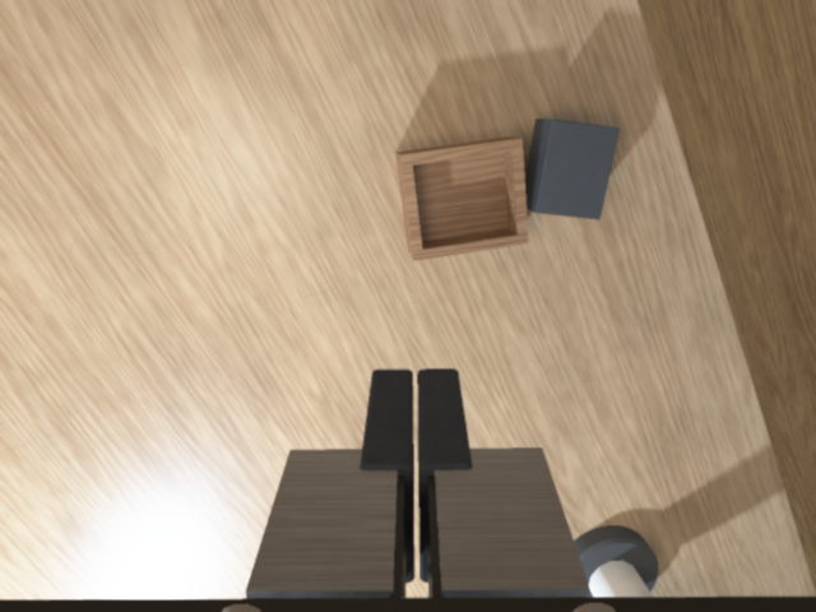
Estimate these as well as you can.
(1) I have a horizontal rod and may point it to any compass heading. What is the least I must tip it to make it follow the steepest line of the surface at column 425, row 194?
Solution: 0°
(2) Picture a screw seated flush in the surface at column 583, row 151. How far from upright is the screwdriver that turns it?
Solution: 0°
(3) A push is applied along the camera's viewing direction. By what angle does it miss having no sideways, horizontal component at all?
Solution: 20°
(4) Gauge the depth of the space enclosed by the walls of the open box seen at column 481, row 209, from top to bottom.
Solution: 24 millimeters
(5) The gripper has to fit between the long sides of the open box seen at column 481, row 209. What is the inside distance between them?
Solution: 57 millimeters
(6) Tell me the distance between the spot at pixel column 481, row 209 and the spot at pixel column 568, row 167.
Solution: 66 millimeters
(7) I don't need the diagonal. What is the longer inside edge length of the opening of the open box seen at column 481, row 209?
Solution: 67 millimeters
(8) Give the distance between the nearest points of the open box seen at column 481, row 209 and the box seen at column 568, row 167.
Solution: 4 millimeters
